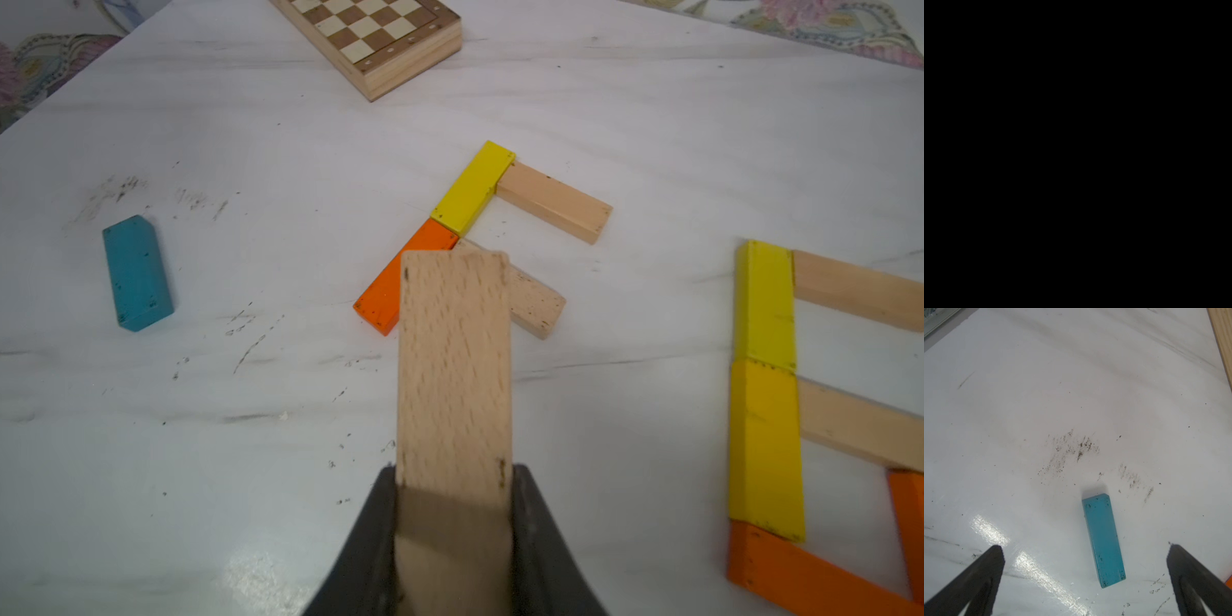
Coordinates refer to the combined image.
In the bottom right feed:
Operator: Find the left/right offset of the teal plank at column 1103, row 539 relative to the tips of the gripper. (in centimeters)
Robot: 1.8 centimeters right
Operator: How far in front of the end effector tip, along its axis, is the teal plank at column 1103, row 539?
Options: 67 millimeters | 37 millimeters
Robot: 67 millimeters
